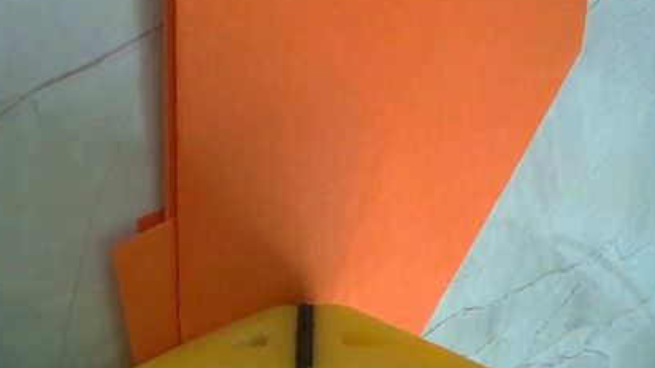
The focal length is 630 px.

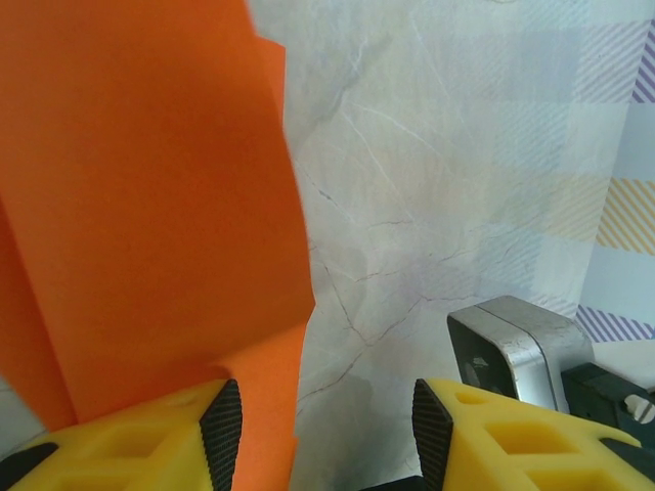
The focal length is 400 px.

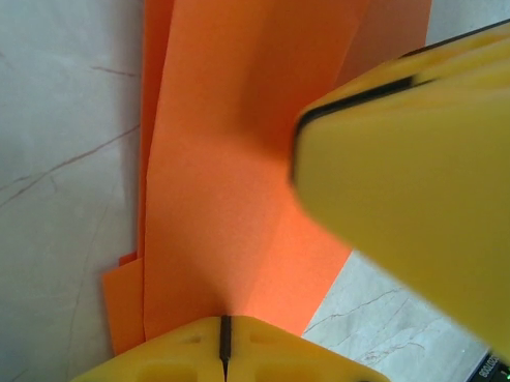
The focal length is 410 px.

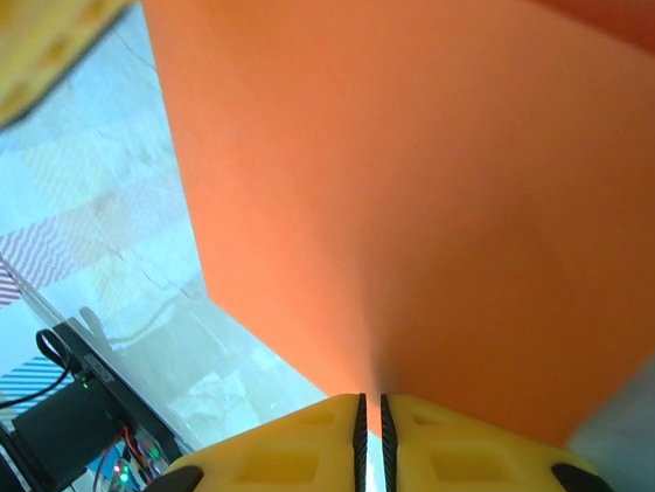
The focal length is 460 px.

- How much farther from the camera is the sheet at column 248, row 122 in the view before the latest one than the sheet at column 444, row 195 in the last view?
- 20 mm.
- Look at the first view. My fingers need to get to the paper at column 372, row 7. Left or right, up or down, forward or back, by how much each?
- Right: 9 mm; up: 47 mm; forward: 13 mm.
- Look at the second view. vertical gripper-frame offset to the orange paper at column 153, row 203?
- Up: 48 mm.
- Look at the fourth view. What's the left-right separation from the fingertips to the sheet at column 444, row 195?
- Right: 8 mm.
